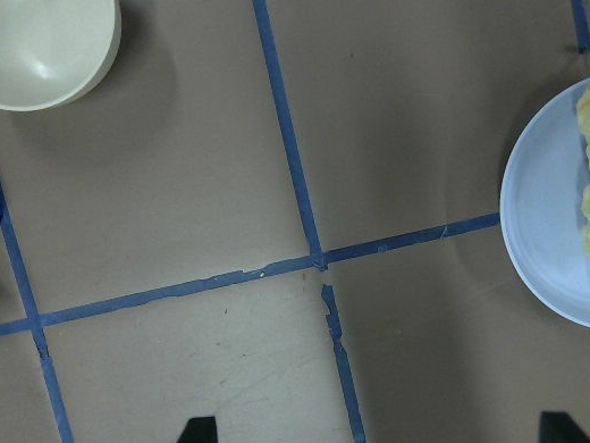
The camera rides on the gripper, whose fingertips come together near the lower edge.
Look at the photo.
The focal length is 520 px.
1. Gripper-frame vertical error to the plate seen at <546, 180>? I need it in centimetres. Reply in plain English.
For the arm to point straight at the plate seen at <546, 180>, its up/down shift in gripper coordinates is 7.6 centimetres up.
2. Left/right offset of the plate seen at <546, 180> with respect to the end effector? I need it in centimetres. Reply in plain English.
With respect to the gripper tips, the lateral displacement of the plate seen at <546, 180> is 16.1 centimetres right.
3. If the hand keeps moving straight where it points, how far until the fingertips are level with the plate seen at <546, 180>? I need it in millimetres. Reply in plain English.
The forward distance from the fingertips along the gripper's axis to the plate seen at <546, 180> is 276 millimetres.
